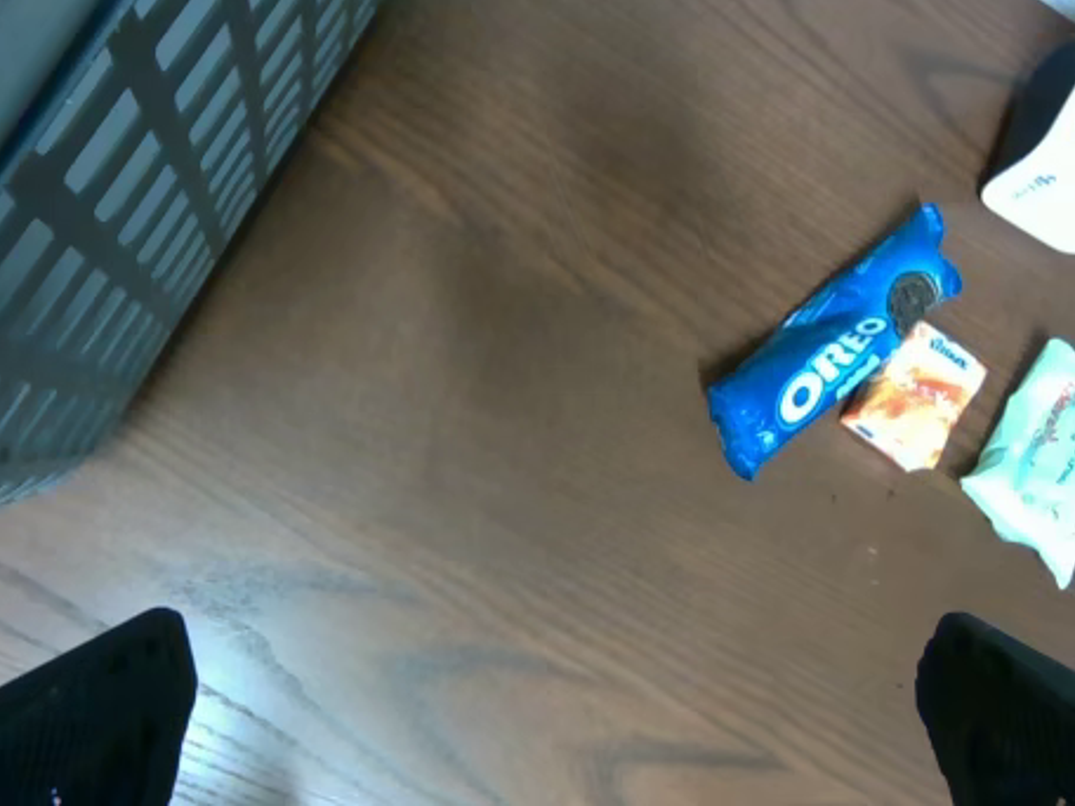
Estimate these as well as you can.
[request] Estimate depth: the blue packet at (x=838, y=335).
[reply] Roughly 41.3 cm from the viewpoint.
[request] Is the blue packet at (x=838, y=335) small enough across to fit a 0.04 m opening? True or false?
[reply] False.
